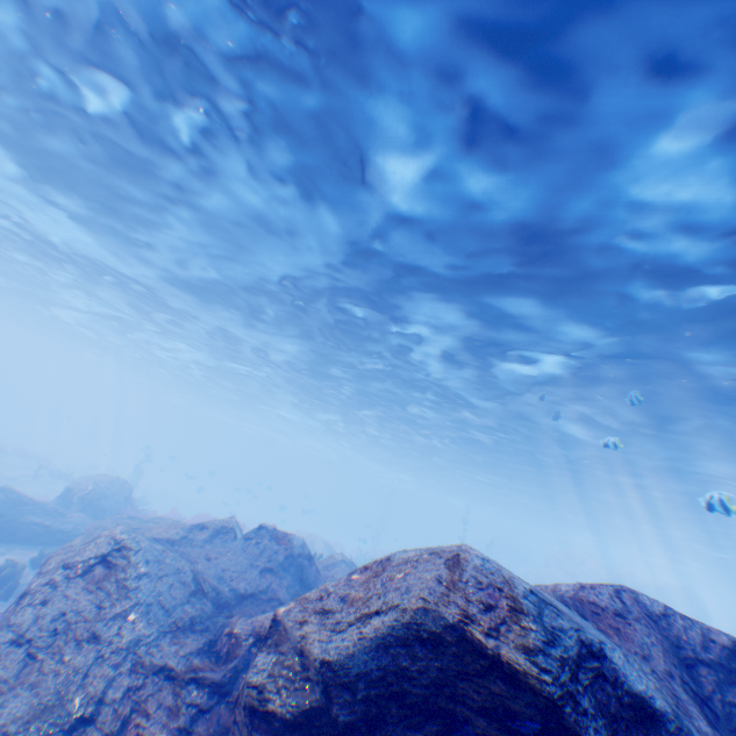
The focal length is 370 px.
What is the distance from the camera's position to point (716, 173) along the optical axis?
6.62m

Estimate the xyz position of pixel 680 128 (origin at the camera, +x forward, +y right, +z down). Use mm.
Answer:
(6209, 5220, -3999)

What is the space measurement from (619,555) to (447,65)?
224 feet

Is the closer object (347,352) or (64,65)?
(64,65)

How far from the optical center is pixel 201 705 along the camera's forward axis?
4.74 metres

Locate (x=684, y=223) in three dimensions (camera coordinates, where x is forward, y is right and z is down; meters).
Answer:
(7.62, 6.48, -2.96)

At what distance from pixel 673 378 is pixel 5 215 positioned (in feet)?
101

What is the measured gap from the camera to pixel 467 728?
10.8ft

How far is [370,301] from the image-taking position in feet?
47.7

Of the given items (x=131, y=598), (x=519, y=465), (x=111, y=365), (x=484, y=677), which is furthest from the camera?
(x=111, y=365)

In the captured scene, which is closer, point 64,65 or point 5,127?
point 64,65

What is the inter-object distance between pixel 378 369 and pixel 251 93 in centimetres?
1417

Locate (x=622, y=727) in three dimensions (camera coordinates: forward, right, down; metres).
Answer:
(2.84, 1.95, 2.75)

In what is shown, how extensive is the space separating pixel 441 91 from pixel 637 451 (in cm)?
1939

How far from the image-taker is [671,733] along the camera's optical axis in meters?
2.95

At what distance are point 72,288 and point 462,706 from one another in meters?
33.6

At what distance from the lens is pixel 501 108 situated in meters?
6.86

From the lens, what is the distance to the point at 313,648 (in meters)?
3.78

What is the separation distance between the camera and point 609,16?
5322 mm

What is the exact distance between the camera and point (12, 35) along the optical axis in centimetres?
909

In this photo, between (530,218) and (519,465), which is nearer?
(530,218)

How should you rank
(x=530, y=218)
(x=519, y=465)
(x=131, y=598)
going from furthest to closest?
(x=519, y=465) > (x=530, y=218) > (x=131, y=598)

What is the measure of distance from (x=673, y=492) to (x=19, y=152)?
35715 mm
